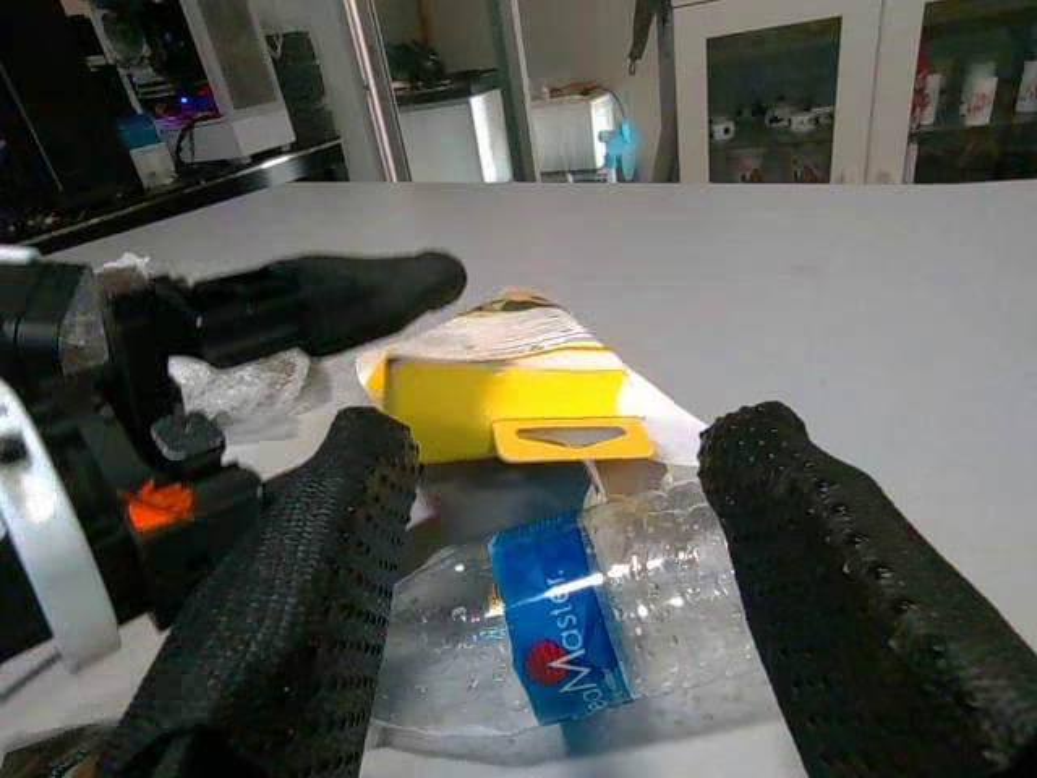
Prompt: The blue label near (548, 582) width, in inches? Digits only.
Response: 0.9

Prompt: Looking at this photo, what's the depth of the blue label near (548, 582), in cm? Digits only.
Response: 15.8

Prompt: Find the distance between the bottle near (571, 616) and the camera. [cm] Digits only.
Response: 15.4

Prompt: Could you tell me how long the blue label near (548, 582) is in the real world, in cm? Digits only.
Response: 4.7

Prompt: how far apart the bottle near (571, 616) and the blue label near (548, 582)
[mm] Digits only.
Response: 10

